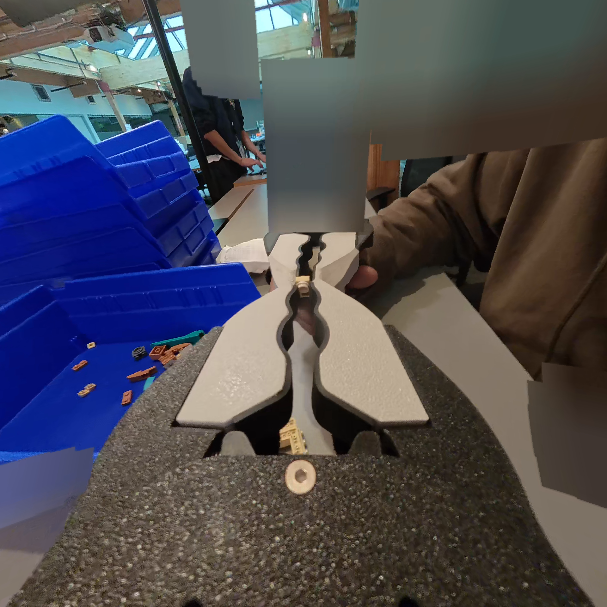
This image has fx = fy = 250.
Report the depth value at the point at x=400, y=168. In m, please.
It's 1.635 metres away.
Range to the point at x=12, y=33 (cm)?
The point at x=12, y=33 sits about 418.3 centimetres away.
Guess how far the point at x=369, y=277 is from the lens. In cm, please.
19.3 centimetres from the camera.
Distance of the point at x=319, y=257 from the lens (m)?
It's roughly 0.171 metres from the lens.
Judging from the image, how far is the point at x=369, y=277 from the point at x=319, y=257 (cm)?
My estimate is 4.6 centimetres.
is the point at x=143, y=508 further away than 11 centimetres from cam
No
